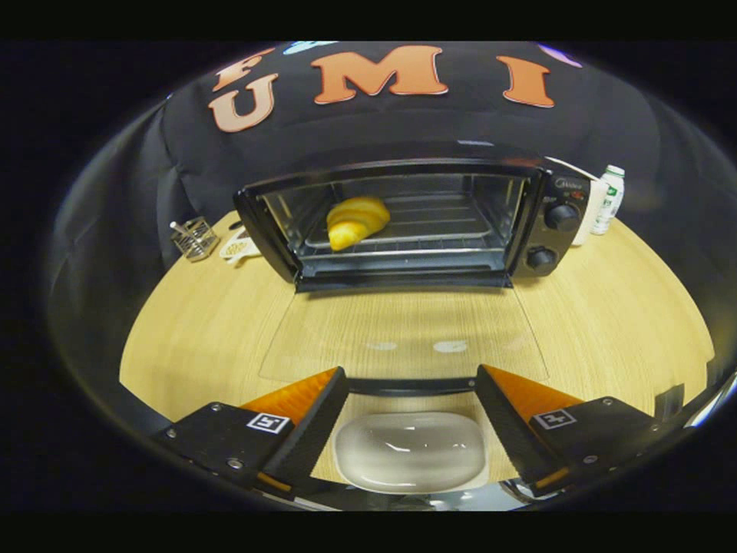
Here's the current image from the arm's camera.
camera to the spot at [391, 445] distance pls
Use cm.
Approximately 18.0 cm
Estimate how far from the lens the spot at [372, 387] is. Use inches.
Approximately 8.3 in
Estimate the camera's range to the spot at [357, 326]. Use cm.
Approximately 30.6 cm
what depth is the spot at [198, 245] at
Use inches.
Approximately 20.9 in
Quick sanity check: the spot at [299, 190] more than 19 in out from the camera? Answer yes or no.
No
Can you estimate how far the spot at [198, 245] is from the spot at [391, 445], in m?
Approximately 0.636 m
